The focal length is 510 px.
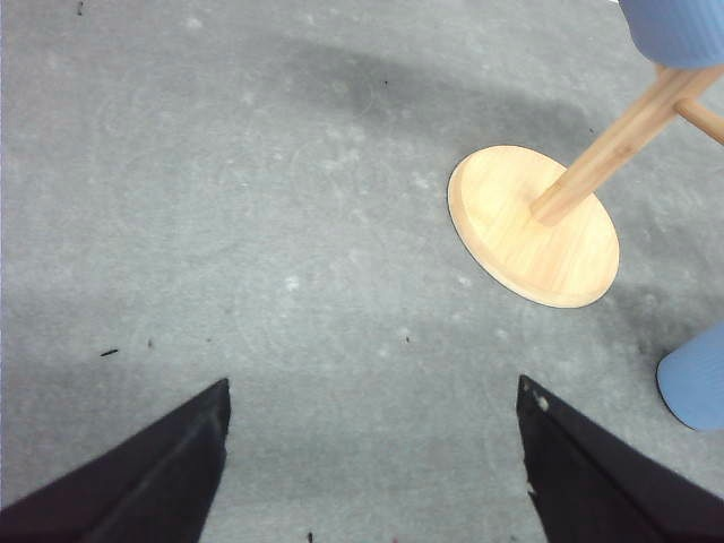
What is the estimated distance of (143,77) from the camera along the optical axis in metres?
0.358

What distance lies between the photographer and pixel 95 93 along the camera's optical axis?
33.7 centimetres

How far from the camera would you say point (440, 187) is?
0.408m

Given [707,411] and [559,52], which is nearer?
[707,411]

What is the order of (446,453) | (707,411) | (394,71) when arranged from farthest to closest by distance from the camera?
1. (394,71)
2. (707,411)
3. (446,453)

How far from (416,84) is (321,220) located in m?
0.194

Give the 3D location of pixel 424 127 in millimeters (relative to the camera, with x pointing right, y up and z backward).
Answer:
(41, 123, -440)

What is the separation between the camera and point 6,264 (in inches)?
10.33

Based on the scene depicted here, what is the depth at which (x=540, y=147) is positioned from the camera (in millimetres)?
485

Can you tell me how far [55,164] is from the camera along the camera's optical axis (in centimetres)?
30.1

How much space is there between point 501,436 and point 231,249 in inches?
7.83

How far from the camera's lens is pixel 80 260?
0.277 meters

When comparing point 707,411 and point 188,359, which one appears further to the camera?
point 707,411

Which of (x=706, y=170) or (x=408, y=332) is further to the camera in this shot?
(x=706, y=170)

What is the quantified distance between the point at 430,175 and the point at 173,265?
0.210 m

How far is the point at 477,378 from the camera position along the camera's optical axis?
327mm

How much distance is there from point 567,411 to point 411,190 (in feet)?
0.980

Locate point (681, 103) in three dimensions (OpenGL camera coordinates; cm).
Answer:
(17.8, 9.8, -30.2)

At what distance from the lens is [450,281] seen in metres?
0.361

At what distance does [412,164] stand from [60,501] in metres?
0.363

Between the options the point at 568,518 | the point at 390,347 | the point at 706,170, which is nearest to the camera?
the point at 568,518

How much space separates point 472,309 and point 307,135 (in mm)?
178

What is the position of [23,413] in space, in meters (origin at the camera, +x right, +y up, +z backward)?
(-0.159, -0.064, -0.231)
